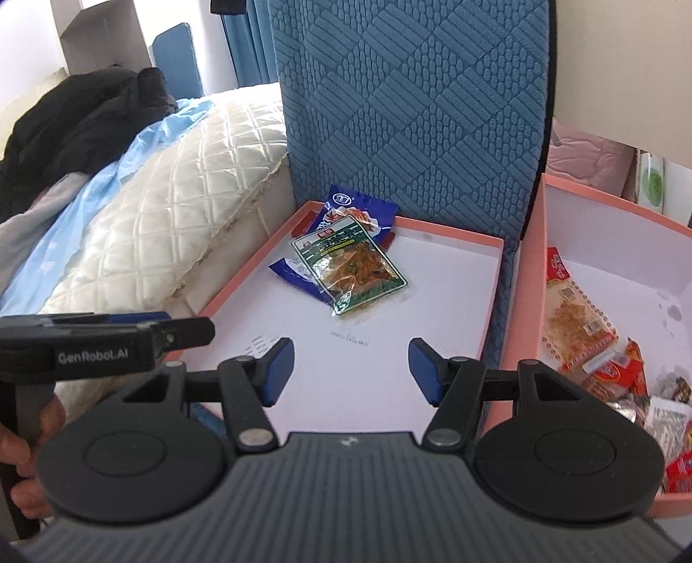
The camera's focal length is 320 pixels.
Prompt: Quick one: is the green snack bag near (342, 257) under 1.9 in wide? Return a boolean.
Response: false

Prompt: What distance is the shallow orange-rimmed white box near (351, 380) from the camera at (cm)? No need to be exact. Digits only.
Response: 31

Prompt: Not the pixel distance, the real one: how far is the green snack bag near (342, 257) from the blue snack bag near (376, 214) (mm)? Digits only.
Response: 90

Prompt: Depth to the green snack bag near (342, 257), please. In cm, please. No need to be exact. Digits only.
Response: 42

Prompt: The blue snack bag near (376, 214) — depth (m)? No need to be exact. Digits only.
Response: 0.46

